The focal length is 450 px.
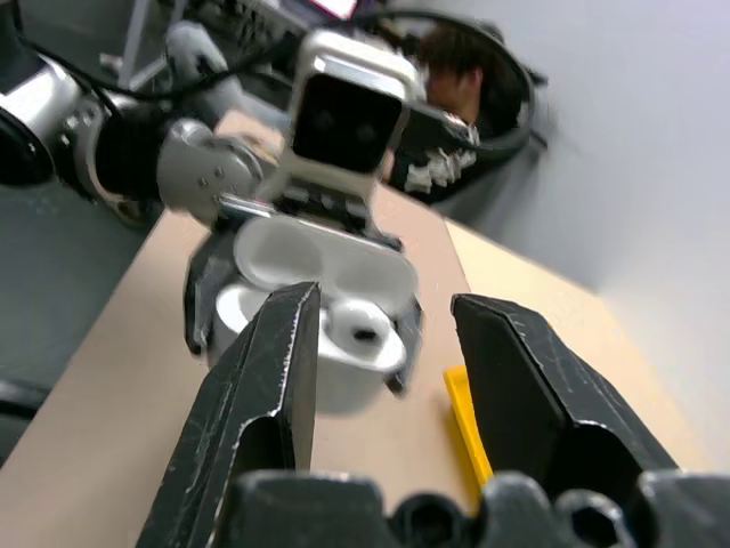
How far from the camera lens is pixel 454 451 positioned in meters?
0.369

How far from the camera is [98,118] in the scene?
0.257 metres

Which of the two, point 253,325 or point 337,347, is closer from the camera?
point 253,325

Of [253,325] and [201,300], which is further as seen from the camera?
[201,300]

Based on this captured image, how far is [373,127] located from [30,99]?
0.669 feet

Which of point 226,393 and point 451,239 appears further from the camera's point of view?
point 451,239

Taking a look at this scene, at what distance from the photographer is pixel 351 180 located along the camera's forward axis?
0.195 metres

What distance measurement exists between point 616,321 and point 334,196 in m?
0.817

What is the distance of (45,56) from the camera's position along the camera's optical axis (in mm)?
263

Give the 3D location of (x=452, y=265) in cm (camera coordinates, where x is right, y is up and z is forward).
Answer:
(13.9, 1.2, 66.7)

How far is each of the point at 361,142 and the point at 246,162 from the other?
100 mm

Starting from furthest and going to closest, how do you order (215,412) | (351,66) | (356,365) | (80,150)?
1. (80,150)
2. (351,66)
3. (356,365)
4. (215,412)

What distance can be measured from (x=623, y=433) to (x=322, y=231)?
0.088m

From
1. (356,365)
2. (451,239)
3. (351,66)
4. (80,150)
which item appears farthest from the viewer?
(451,239)

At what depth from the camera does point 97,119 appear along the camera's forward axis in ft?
0.842

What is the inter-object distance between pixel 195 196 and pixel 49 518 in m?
0.175

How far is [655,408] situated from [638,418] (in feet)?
2.279

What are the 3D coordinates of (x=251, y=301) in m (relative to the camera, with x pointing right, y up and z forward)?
(-0.029, -0.008, 0.122)

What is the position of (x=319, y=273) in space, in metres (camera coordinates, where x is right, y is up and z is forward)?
(-0.011, 0.000, 0.128)

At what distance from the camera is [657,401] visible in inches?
25.31

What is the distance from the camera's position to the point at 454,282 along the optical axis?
62.4 cm

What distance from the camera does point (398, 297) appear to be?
0.428 feet

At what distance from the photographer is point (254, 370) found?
0.214 ft
